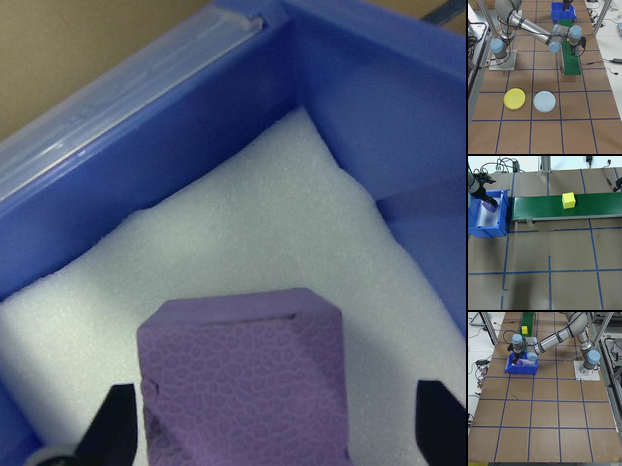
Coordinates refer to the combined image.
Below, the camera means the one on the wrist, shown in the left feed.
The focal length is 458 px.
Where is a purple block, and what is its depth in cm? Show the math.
Position in the image: (244, 378)
Opposite edges: (141, 391), (344, 375)
Span in pixels = √((344 − 141)² + (391 − 375)²) = 204 px
Actual span ≈ 6.3 cm
Depth = focal length × actual span ÷ span in pixels = 458 × 6.3 ÷ 204 = 14.1 cm
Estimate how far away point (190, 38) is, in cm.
16.5
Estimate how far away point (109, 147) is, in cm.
15.8
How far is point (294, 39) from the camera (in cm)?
16.4
